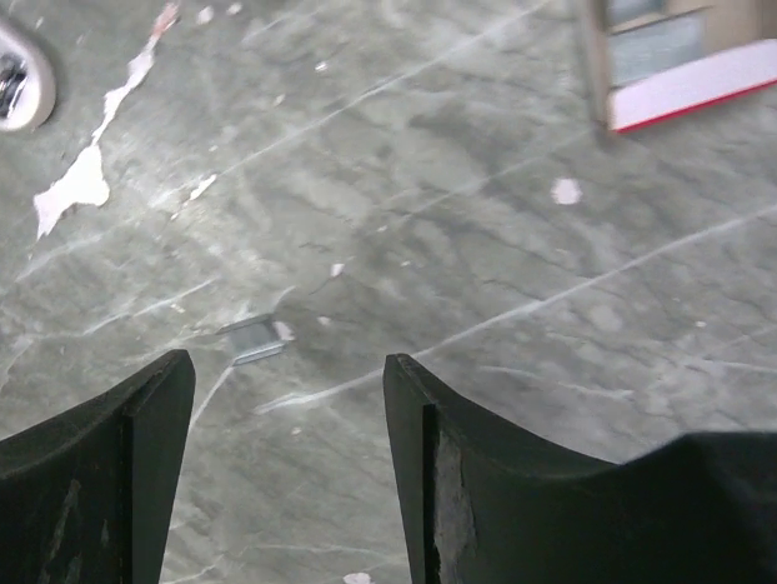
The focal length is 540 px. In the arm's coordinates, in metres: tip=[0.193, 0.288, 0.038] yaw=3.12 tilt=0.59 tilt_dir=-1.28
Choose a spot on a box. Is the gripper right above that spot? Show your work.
Box: pixel (682, 55)
Where the gripper would land: (309, 326)
Offset right in the picture: about 0.093 m
Offset up in the picture: about 0.080 m
Picture right, in the arm's axes = (cos(yaw), sin(yaw)) = (cos(3.12), sin(3.12)) = (-1.000, 0.022)
Picture up, in the arm's axes = (-sin(yaw), cos(yaw)) = (-0.022, -1.000)
Move = offset right * picture right + offset up * picture up = 0.093 * (-1.000, 0.022) + 0.080 * (-0.022, -1.000) = (-0.095, -0.078) m
Target = tip + move = (0.193, 0.288) + (-0.095, -0.078) = (0.098, 0.210) m
Distance to move = sqrt((-0.095)^2 + (-0.078)^2) = 0.123 m
Lined up (within 0.02 m)? 0.123 >= 0.02, so no
